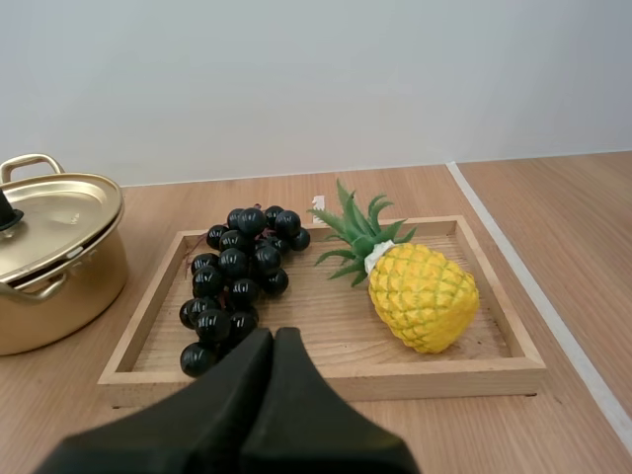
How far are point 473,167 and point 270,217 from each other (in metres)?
0.277

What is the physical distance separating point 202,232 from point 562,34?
41.6 centimetres

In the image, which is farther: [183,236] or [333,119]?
[333,119]

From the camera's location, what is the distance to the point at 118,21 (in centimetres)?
38.2

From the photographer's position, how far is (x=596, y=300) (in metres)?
0.281

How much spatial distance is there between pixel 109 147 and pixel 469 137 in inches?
17.19

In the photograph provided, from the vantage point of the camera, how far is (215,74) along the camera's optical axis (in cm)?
41.4

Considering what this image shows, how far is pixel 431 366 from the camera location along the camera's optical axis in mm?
221

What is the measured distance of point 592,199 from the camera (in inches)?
15.25

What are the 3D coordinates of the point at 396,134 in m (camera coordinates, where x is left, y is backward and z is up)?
(-0.090, -0.456, 0.126)

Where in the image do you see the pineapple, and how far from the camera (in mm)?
(422, 295), 218 mm

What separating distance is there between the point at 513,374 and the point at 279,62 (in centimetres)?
36.2

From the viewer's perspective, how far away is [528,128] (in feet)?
1.481

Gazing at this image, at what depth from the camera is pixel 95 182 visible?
33.9 centimetres

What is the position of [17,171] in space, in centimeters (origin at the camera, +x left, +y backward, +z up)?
(38.5, -48.1, 8.8)

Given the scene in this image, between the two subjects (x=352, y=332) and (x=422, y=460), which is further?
(x=352, y=332)

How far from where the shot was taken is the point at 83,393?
25.0cm
